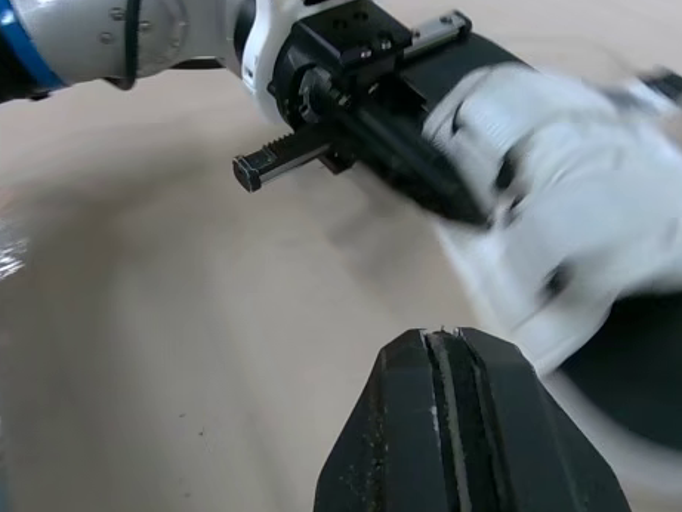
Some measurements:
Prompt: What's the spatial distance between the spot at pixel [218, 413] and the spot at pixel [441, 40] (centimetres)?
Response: 17 centimetres

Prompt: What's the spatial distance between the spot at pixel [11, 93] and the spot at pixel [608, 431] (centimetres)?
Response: 28 centimetres

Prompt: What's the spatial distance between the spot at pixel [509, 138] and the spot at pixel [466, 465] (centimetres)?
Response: 15 centimetres

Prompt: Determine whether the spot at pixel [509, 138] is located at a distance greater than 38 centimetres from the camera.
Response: No

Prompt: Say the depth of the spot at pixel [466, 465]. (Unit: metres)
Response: 0.06 metres

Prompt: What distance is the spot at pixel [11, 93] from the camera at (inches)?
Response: 11 inches

